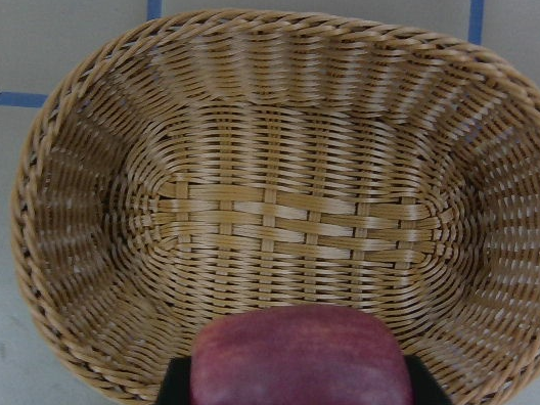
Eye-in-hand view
Prompt: Between the red apple at pixel [300, 393] and pixel [46, 93], what's closest to the camera? Tell me briefly. (Use 'n/a' if it's out of view.)
Response: That's the red apple at pixel [300, 393].

Prompt: The empty basket at pixel [298, 210]: less than 20 centimeters from camera? (Use 'n/a' if it's out of view.)
Response: nope

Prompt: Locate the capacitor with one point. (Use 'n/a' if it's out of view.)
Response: n/a

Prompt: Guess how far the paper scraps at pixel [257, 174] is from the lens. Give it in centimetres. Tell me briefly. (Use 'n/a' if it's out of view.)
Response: n/a

Prompt: I'd like to know the distance between pixel [412, 401] and pixel [81, 252]. Give it in centimetres. Tell me briefly.
Response: Roughly 23.6 centimeters in a straight line.

Prompt: how far is pixel [131, 272] from pixel [391, 161] in real life
Give it in centimetres. Tell me briefly.
Response: I'd say 19.8 centimeters.

